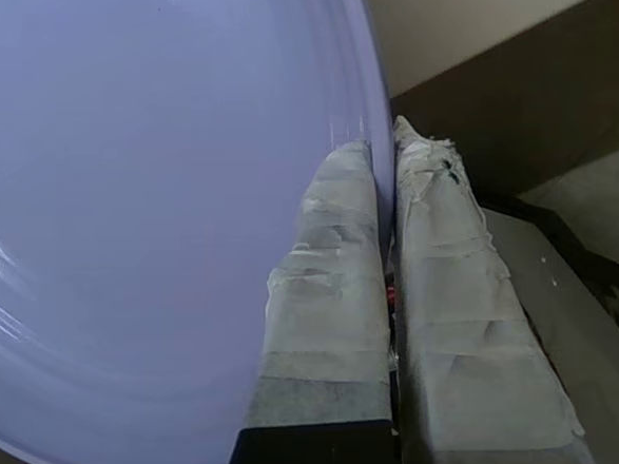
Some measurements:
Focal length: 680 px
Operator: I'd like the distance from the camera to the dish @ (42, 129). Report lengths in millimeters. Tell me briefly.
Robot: The distance from the camera to the dish @ (42, 129) is 177 mm.
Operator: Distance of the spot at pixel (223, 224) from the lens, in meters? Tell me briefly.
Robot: The estimated depth of the spot at pixel (223, 224) from the camera is 0.17 m.
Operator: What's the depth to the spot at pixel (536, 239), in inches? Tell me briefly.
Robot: The spot at pixel (536, 239) lies at roughly 36 in from the camera.
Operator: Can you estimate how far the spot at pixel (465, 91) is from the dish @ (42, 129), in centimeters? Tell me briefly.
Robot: The spot at pixel (465, 91) lies at a distance from the dish @ (42, 129) of about 98 cm.
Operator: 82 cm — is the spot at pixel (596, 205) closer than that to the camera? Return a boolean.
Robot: false
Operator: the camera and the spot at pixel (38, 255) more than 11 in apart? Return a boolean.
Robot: false
